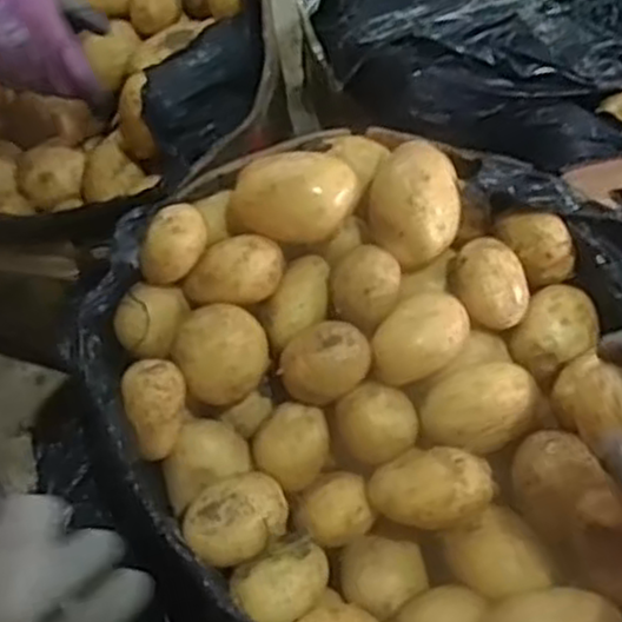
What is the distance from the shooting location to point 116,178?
812 millimetres

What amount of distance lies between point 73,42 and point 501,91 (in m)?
0.371

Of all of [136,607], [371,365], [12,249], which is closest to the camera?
[136,607]

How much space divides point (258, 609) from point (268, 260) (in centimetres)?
25.3

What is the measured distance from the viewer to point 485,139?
0.768 metres

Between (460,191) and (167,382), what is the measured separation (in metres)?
0.274

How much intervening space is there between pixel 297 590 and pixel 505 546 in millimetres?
147

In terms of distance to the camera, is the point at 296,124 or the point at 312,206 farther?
the point at 296,124

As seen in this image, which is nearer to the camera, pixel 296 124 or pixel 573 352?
pixel 573 352

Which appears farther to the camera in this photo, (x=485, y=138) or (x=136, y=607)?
(x=485, y=138)

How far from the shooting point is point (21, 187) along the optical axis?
2.834ft

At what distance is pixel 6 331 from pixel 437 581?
53.4 cm

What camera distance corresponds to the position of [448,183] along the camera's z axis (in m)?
0.669

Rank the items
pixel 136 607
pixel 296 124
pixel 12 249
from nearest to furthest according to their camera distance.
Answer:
pixel 136 607 < pixel 12 249 < pixel 296 124

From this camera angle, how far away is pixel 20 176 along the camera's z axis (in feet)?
2.883

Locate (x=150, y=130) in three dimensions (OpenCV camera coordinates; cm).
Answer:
(-14.7, -16.5, 78.2)

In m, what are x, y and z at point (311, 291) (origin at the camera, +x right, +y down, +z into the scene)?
(0.000, -0.015, 0.671)

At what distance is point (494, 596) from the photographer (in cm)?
59.1

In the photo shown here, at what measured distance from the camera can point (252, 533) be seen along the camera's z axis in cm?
60.2

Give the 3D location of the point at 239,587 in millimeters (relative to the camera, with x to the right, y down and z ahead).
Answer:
(-51, 197, 609)

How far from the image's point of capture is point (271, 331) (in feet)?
2.204

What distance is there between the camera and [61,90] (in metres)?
0.766

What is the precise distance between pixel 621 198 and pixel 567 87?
0.104 meters
